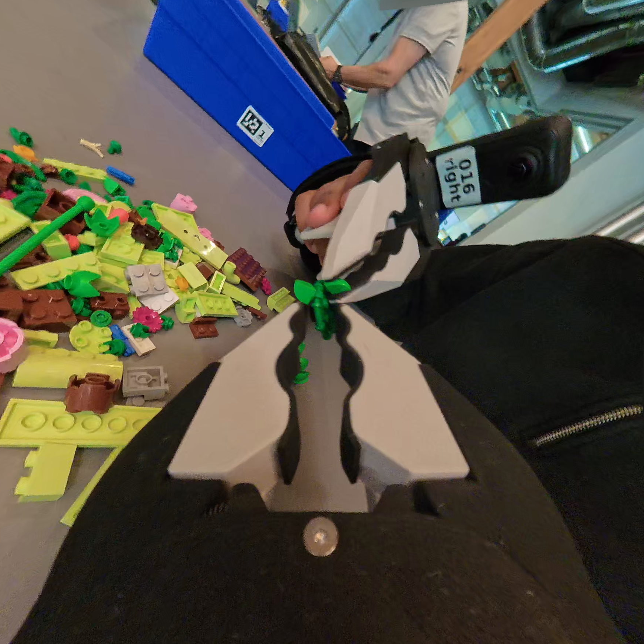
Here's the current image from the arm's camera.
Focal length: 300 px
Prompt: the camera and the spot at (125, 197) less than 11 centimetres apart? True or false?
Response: False

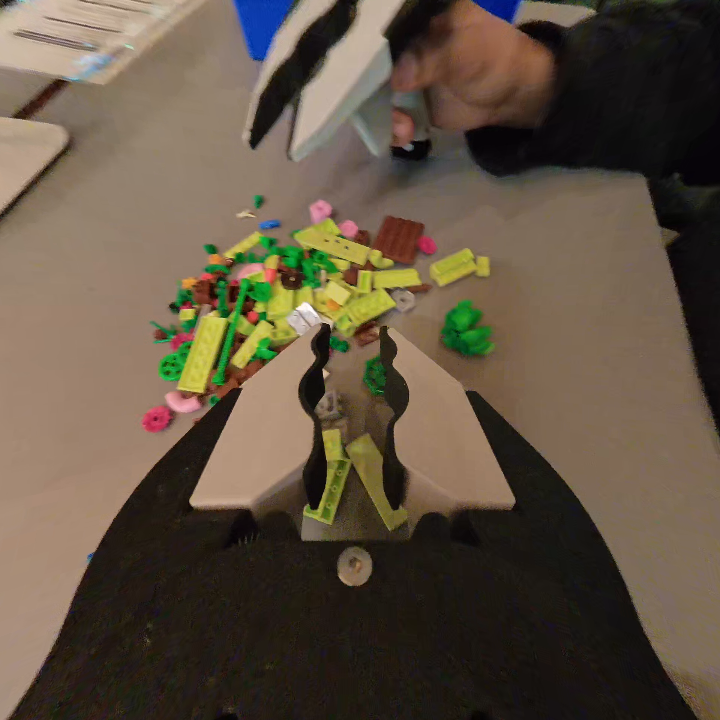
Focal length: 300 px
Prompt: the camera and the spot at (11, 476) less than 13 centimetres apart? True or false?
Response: False

